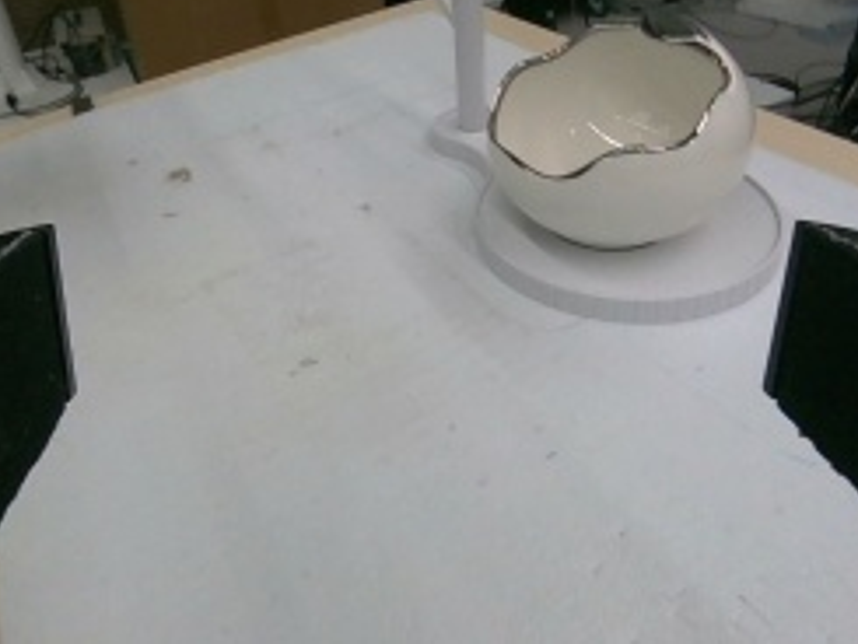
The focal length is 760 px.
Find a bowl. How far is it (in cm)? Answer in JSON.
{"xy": [621, 113], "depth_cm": 43.3}
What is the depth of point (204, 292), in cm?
44.2
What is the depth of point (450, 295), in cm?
41.0
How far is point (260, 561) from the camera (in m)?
0.292
